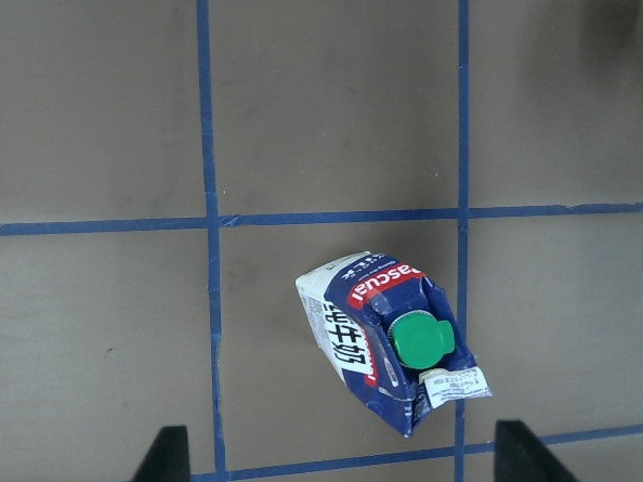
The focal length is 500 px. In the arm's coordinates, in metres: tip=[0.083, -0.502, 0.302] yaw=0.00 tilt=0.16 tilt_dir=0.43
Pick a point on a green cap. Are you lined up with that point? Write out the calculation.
Green cap: at (422, 339)
Where the gripper would land: (267, 301)
Offset right in the image ~ 0.075 m
Offset up in the image ~ 0.001 m
Image right, in the arm's axes = (cos(yaw), sin(yaw)) = (cos(0.00), sin(0.00)) = (1.000, 0.000)
Image up, in the arm's axes = (-sin(yaw), cos(yaw)) = (0.000, 1.000)
Move = offset right * image right + offset up * image up = 0.075 * (1.000, 0.000) + 0.001 * (0.000, 1.000) = (0.075, 0.001) m
Target = tip + move = (0.083, -0.502) + (0.075, 0.001) = (0.158, -0.501) m
Distance to move = sqrt(0.075**2 + 0.001**2) = 0.075 m
Lined up (within 0.02 m)? 0.075 >= 0.02, so no
